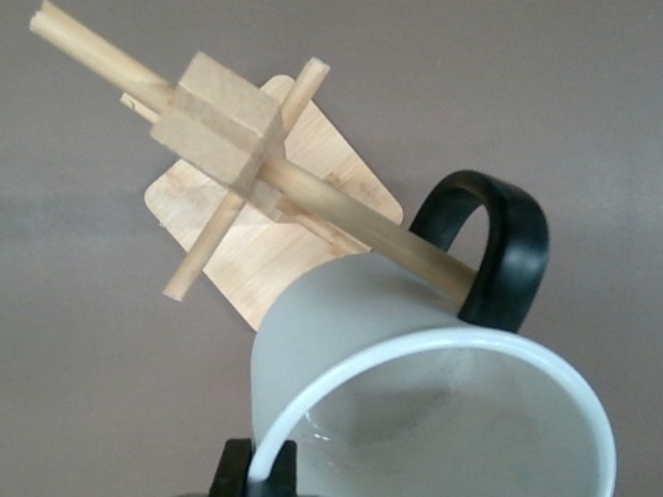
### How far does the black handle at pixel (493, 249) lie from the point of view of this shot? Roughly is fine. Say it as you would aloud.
Thirteen centimetres.

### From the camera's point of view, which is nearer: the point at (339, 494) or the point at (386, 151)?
The point at (339, 494).

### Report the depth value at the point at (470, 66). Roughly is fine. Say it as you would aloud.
Forty-eight centimetres.

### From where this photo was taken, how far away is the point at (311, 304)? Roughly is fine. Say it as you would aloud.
Seventeen centimetres.

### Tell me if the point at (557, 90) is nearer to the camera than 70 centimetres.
Yes.

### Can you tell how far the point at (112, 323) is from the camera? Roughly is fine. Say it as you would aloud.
Forty-seven centimetres.

